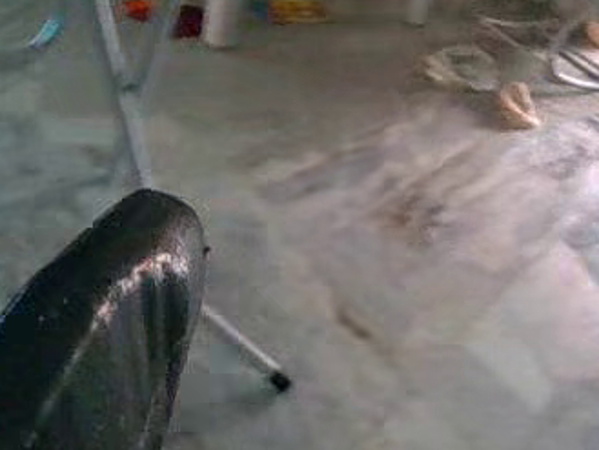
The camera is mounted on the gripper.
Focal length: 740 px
At what distance from the camera does pixel column 339, row 416 appear? Round it. -> About 39 inches
Tell me how far into the scene pixel column 121, row 325 sits, measured from the camera. Round it. -> About 3 inches
Which is further off, pixel column 335, row 334 or pixel column 124, row 394? -> Pixel column 335, row 334
Pixel column 10, row 332 or pixel column 536, row 387, farther from camera? -> Pixel column 536, row 387
please estimate depth for pixel column 66, row 332
Round it. -> About 3 inches
Find the real distance, not the image one, between pixel column 536, row 387 and pixel column 124, row 394. Round it. -> About 41 inches
